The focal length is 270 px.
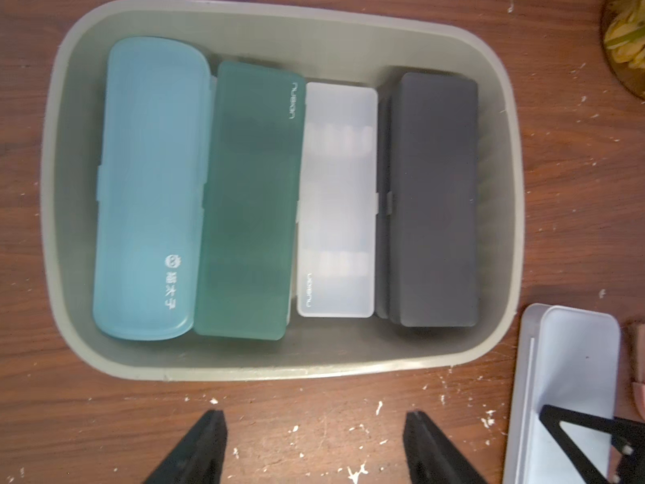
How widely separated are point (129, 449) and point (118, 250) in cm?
17.1

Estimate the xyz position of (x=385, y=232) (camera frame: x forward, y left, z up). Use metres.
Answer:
(0.246, -0.057, 0.007)

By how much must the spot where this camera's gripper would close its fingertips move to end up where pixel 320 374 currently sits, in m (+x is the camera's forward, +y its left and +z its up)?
(0.102, -0.001, -0.036)

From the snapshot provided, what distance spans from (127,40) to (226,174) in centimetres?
11.3

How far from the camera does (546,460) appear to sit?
0.255 m

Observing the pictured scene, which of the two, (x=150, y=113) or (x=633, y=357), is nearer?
(x=150, y=113)

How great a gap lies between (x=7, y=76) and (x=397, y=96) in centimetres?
34.8

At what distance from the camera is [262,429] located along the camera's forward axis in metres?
0.245

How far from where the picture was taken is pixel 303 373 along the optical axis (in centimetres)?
19.3

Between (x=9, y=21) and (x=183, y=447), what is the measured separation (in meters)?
0.383

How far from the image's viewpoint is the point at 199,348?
0.666 ft

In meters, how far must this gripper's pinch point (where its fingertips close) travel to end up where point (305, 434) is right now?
0.197

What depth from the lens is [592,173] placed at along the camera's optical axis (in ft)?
1.048

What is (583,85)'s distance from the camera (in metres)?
0.326

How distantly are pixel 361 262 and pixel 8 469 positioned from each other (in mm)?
347

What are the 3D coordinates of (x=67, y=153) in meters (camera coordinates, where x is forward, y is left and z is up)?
(0.187, 0.179, 0.058)

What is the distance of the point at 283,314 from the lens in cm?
21.1

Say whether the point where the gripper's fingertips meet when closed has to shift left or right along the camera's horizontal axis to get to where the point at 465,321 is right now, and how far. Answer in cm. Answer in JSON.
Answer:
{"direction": "right", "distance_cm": 11.9}

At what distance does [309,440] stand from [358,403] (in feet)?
0.185

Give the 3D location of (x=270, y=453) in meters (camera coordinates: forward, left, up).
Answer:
(0.244, 0.049, -0.187)

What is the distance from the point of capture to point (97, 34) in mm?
193

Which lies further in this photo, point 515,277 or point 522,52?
point 522,52

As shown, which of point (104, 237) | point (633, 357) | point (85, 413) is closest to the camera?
point (104, 237)

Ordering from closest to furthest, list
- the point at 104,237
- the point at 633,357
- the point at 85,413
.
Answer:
the point at 104,237, the point at 85,413, the point at 633,357

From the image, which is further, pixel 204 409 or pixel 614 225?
pixel 614 225

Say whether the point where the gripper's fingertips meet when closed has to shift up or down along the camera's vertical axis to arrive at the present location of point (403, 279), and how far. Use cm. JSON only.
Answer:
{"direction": "up", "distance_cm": 2.5}

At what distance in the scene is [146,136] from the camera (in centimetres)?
20.6
